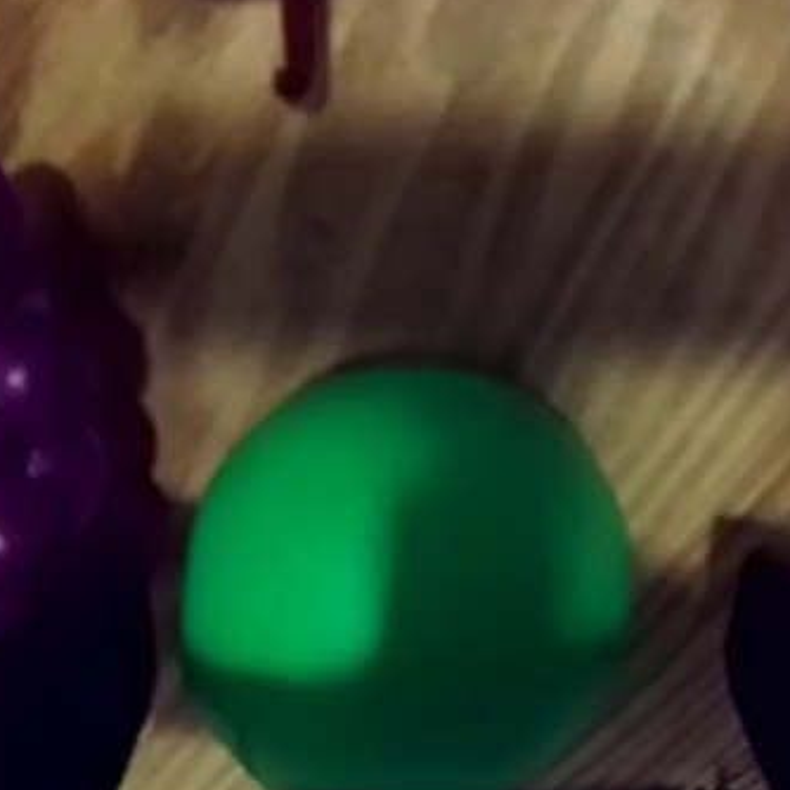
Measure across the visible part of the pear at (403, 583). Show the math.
Physical size ~ 6.2 cm
Endpoints: (183, 583), (632, 583)
Size in pixels = 632 - 183 = 449 px
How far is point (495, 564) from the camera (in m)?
0.110
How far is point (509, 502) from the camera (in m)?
0.112
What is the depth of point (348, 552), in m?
0.108
